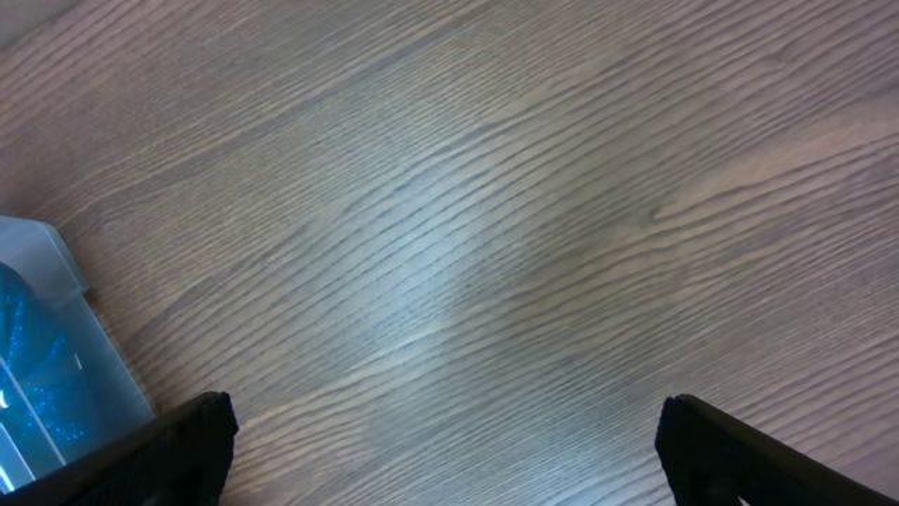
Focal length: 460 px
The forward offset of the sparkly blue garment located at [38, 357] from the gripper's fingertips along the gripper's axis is 18.3 cm.
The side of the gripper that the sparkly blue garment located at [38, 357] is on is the left.
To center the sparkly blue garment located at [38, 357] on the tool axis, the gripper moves 28.7 cm left and 12.8 cm down.
